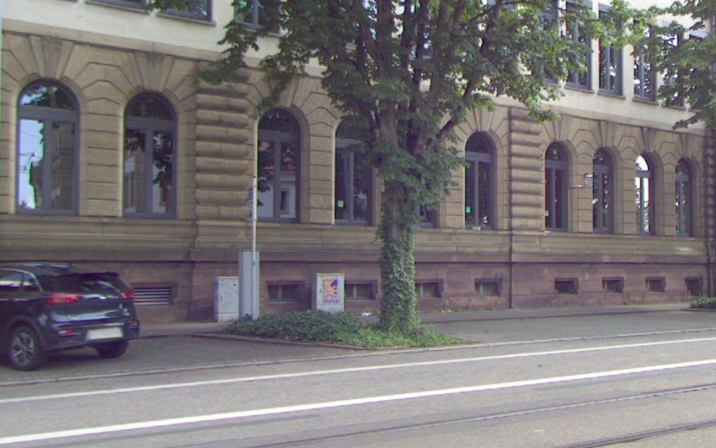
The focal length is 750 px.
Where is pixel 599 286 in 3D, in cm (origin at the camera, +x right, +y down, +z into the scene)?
(842, 209, 2544)

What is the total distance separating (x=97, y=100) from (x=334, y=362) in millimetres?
9764

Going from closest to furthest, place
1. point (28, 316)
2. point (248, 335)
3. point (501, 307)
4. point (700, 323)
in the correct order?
point (28, 316)
point (248, 335)
point (700, 323)
point (501, 307)

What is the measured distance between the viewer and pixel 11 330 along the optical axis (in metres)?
11.8

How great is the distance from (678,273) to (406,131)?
15959 mm

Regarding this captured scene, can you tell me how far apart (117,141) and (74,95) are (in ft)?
4.42

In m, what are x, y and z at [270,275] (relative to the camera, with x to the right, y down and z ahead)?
(-2.22, 1.29, 19.64)

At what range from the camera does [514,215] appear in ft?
77.9

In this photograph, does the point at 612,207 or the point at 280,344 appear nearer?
the point at 280,344

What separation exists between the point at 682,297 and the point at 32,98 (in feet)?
73.9

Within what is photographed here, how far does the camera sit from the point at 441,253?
72.3 ft

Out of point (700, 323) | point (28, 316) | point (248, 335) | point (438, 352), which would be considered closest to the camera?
point (28, 316)

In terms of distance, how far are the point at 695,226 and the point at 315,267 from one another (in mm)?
16560

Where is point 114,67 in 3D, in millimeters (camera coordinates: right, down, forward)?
(-5641, -3501, 18192)

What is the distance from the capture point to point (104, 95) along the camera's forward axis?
59.2ft

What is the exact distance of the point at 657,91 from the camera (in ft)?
80.3

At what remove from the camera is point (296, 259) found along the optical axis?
65.8 ft

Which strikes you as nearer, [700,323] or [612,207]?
[700,323]

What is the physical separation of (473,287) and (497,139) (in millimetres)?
4576

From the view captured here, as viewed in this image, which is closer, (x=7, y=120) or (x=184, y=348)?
(x=184, y=348)

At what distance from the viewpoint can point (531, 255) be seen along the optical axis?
2372 cm

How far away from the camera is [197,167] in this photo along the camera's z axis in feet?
62.1

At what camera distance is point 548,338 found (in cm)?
1486
